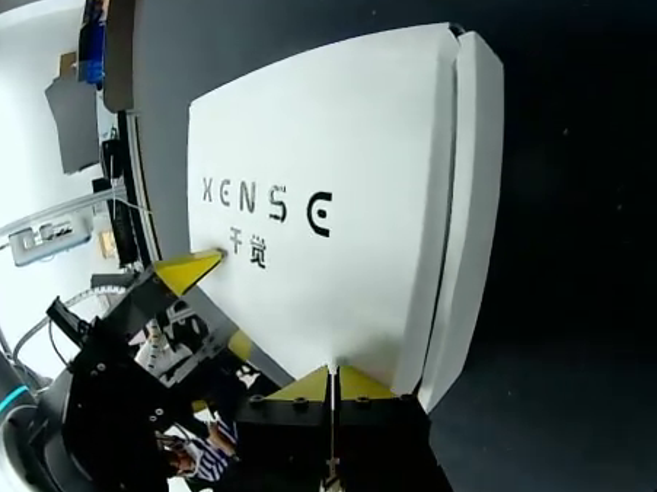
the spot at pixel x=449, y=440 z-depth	0.145 m
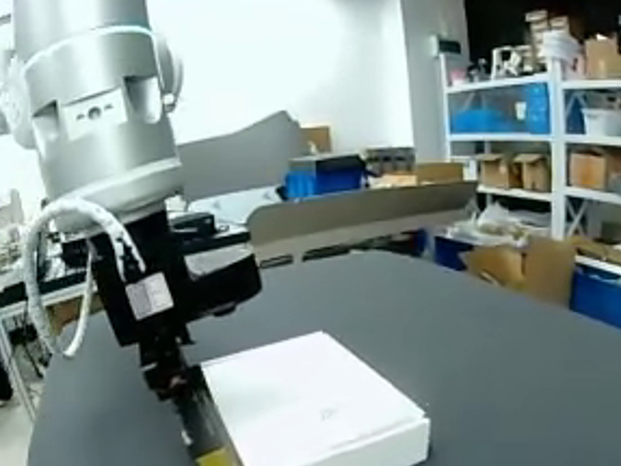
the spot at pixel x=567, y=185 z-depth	2.713 m
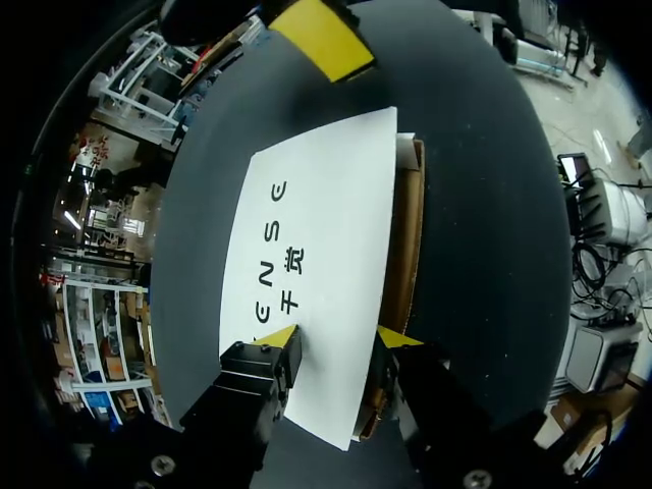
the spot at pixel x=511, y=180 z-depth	0.116 m
